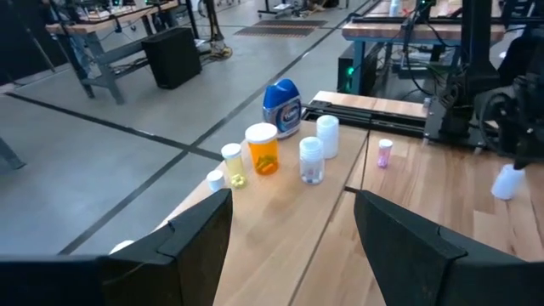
Input: Relative to the white cap at (261, 133), how far left/right, up/down and forward/back is the small yellow vial at (231, 151), using the camera's directions?
Output: left by 39 millimetres; down by 27 millimetres; back by 18 millimetres
Input: Would the gripper's fingertips need to travel 520 millimetres or less in a straight line to reach the blue bottle at (282, 109)? Yes or no?
Output: yes
